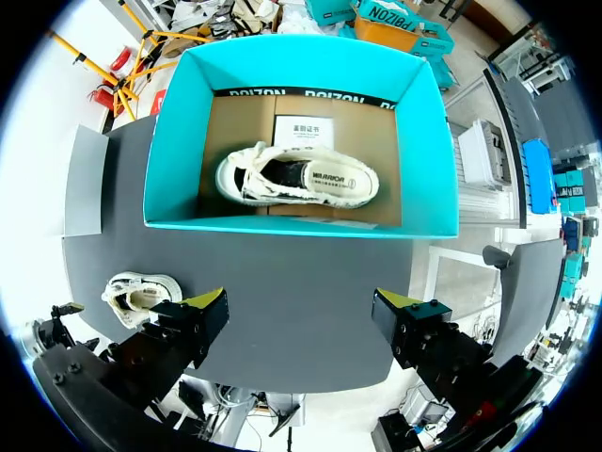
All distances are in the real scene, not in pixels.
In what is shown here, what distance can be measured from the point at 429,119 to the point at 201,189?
0.410 m

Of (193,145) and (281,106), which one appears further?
(281,106)

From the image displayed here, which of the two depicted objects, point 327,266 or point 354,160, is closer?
point 354,160

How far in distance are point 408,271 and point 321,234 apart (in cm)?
26.9

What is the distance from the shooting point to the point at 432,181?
24.5cm

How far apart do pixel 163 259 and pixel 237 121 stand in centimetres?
32.5

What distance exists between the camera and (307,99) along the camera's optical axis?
33.8 centimetres

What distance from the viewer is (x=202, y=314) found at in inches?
3.15

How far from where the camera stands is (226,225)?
206 millimetres

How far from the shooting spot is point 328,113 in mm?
339

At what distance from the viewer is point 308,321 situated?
1.147ft

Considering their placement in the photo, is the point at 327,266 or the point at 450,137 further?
the point at 327,266

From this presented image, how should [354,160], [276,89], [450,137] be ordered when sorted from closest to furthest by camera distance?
[450,137] < [354,160] < [276,89]

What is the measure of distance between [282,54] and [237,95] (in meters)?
0.147

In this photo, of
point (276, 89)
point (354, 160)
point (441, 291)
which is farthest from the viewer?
point (441, 291)

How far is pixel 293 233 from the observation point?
0.621 feet

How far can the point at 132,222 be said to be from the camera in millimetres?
344

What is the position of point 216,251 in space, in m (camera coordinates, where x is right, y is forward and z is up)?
(-0.158, 0.346, -0.053)

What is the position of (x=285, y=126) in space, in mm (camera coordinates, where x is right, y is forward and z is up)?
(-30, 341, 181)

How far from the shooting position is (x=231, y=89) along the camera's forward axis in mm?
315

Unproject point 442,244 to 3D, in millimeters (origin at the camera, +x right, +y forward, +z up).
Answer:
(884, 1016, -132)

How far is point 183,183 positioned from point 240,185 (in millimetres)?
101

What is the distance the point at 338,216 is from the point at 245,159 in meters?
0.180
